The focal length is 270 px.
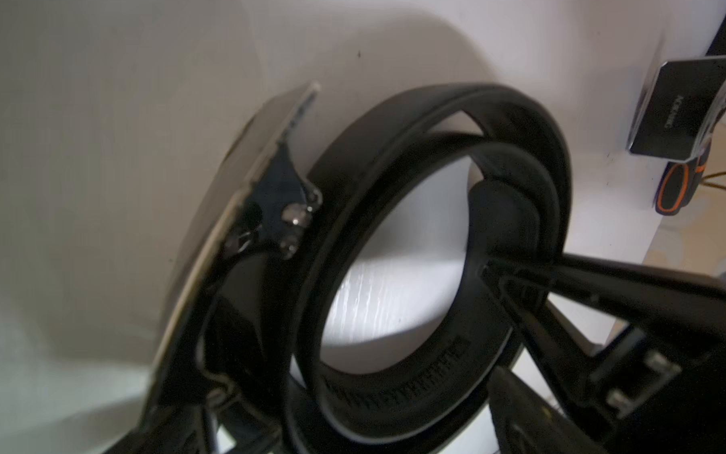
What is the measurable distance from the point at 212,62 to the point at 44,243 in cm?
5.6

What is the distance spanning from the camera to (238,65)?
0.070 m

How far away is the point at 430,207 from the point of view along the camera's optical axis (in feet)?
0.419

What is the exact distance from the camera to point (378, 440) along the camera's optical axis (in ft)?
0.395

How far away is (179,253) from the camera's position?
76 mm

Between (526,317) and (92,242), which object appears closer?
(92,242)

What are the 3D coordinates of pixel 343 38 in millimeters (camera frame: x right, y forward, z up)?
(-6, 82, 54)

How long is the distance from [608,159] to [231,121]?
0.912 ft

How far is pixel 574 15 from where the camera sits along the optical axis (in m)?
0.140

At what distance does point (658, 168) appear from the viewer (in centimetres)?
30.1

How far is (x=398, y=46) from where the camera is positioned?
0.304ft

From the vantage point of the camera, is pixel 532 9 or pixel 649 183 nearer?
pixel 532 9

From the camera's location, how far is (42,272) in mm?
62

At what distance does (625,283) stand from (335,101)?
12.0 centimetres

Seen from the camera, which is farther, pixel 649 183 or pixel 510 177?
pixel 649 183

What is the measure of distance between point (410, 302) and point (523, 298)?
5.4cm

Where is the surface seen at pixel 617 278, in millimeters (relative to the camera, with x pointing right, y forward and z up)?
(96, 104, -18)
